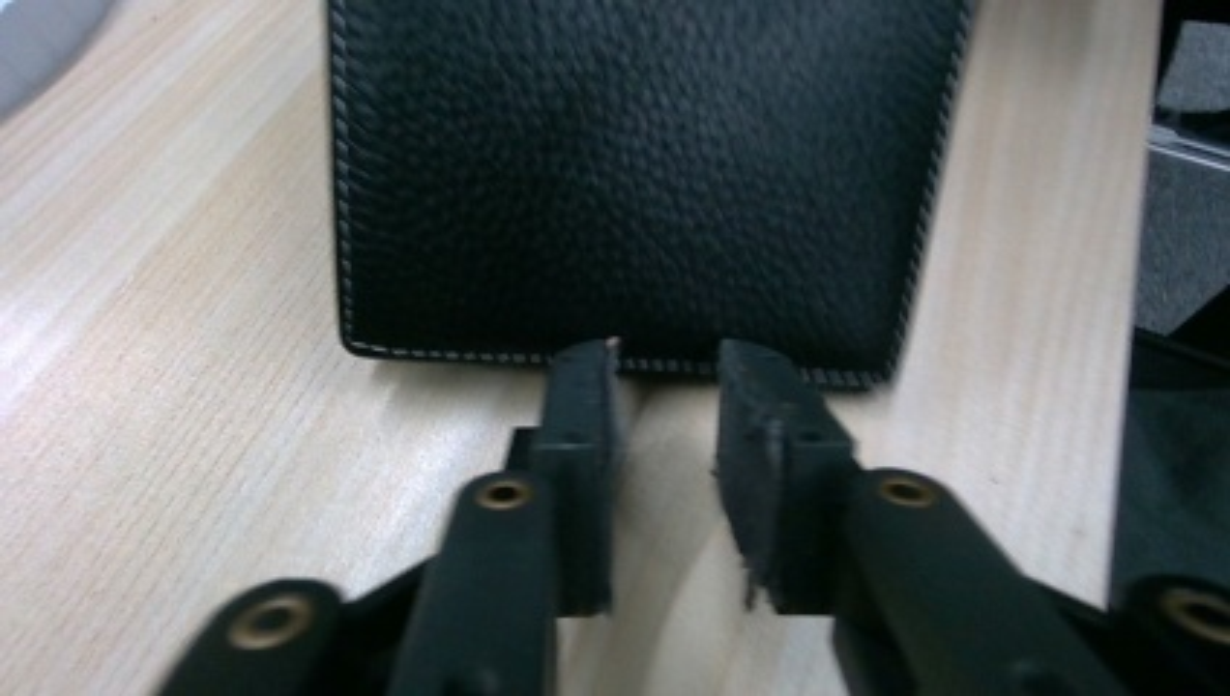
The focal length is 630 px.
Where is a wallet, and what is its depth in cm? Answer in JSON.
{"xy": [633, 169], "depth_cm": 8.9}
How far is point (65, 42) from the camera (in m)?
0.149
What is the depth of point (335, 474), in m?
0.111
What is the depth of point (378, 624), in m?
0.062
